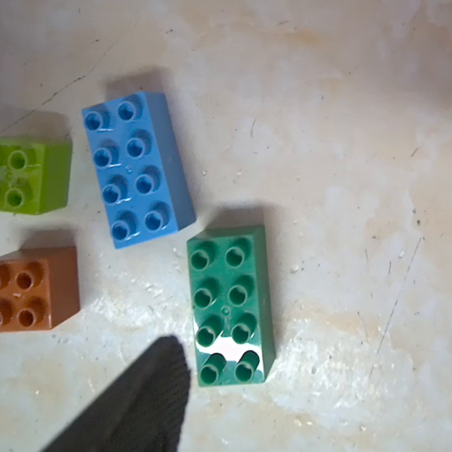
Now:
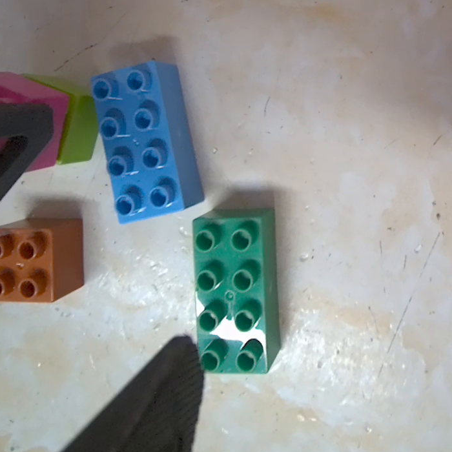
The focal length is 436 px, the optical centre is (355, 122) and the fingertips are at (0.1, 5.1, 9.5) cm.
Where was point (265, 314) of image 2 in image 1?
[260, 326]
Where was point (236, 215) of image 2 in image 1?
[228, 234]
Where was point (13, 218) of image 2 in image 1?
[6, 250]
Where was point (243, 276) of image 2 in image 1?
[237, 291]
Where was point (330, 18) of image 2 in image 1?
[310, 43]
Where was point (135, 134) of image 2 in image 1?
[127, 162]
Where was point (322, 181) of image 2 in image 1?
[309, 196]
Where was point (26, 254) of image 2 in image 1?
[23, 284]
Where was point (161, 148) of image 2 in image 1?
[154, 174]
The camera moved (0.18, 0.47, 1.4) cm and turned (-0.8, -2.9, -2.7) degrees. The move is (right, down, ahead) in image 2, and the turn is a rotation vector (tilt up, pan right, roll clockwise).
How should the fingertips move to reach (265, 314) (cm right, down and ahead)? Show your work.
Same point in image 1: (260, 326)
Lens distortion: small
Without the rotation = (260, 326) rotated by (0.8, 2.9, 2.7) degrees = (274, 313)
Disparity in x = 274 - 265 = 9 px, too small to triangulate
Estimated depth ≈ 19.2 cm
Right of the camera ≈ -4.0 cm
Down from the camera ≈ 7.9 cm
From the fingertips = (right, down, depth) - fingertips = (-4.0, 7.9, 19.2) - (0.1, 5.1, 9.5) = (-4.1, 2.8, 9.7) cm
Between the fingers? no
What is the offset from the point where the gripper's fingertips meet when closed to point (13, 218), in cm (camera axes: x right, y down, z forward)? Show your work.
Same point in image 1: (6, 250)
Lens distortion: small
Without the rotation = (6, 250) rotated by (0.8, 2.9, 2.7) degrees = (37, 223)
Disparity in x = 37 - 13 = 24 px
Pixels from centre = 37 - 355 = -318 px
Depth = (focal length * move right - pixels from centre * move ahead) / disparity = (436 * 0.18 - (-318) * 1.4) / 24 = (78.48 - (-445.2)) / 24 = 523.68 / 24 = 21.8 cm
Right of the camera ≈ -17.2 cm
Down from the camera ≈ 4.5 cm
From the fingertips = (right, down, depth) - fingertips = (-17.2, 4.5, 21.8) - (0.1, 5.1, 9.5) = (-17.3, -0.6, 12.3) cm
Between the fingers? no
